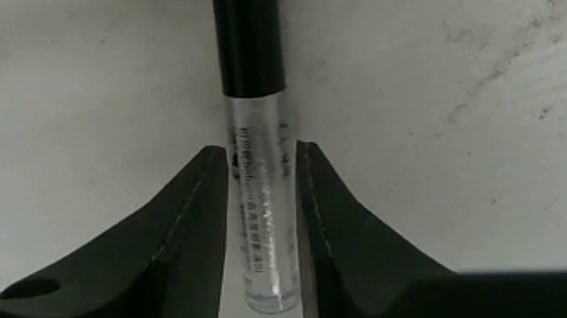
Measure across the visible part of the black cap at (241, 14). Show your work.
True size ≈ 1.3 cm
Endpoints: (216, 17), (278, 10)
Size in the image = √((278 − 216)² + (17 − 10)²) = 62 px
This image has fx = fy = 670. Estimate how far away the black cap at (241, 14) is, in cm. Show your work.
Distance from the camera = focal length × true size / size in the image = 670 × 1.3 / 62 = 14.0 cm
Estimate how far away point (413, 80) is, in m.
0.15
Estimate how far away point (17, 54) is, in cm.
16.2
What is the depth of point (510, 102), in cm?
14.6
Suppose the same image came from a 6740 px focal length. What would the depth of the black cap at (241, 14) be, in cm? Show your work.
Distance from the camera = focal length × true size / size in the image = 6740 × 1.3 / 62 = 141.3 cm
